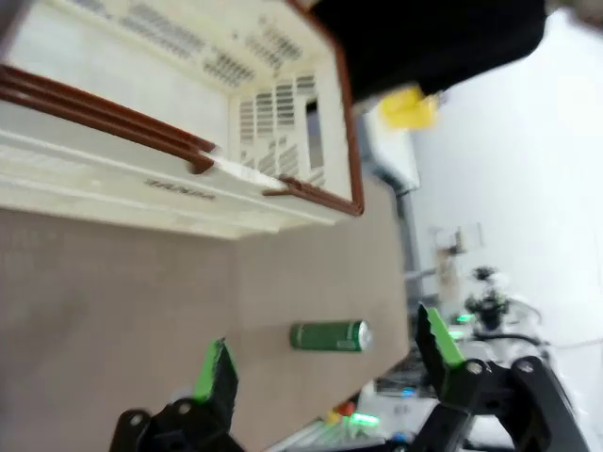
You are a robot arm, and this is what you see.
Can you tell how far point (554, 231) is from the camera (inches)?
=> 110.0
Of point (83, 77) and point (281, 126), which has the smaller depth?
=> point (83, 77)
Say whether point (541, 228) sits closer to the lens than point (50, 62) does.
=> no
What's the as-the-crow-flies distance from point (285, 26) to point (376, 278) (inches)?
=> 28.8
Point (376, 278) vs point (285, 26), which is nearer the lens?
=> point (285, 26)
